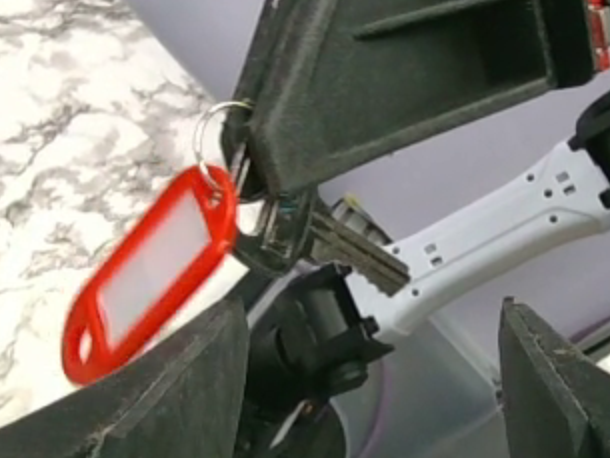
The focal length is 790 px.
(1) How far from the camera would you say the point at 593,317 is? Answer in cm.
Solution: 84.4 centimetres
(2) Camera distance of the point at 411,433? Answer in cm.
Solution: 76.8 centimetres
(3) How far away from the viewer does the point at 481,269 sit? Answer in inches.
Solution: 21.4 inches
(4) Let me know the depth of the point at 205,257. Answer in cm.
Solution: 12.7 centimetres
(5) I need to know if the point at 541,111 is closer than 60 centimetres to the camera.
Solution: no
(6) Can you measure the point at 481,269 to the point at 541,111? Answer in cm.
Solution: 31.1 centimetres
